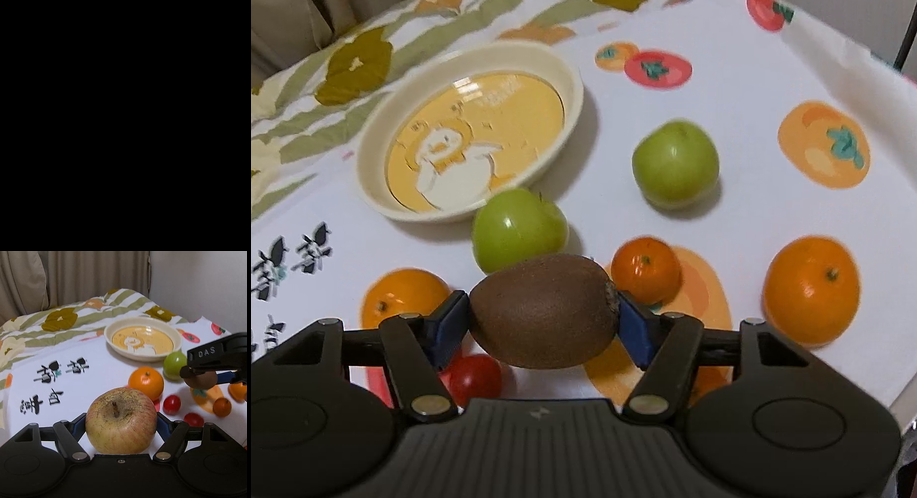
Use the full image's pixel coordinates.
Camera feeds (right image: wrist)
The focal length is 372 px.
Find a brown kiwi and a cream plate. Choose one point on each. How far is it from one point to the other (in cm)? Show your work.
Brown kiwi: pixel (544, 312), depth ≈ 12.0 cm
Cream plate: pixel (369, 173), depth ≈ 28.6 cm
Difference across the image ≈ 15.6 cm
Depth difference = 28.6 − 12.0 = 16.6 cm
Total distance = √(difference across the image² + depth difference²) = √(15.6² + 16.6²) = 22.8 cm
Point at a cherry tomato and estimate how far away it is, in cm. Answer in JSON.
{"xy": [475, 379], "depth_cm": 17.4}
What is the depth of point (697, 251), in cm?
20.5
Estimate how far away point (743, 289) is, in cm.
18.4
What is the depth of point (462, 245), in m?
0.251
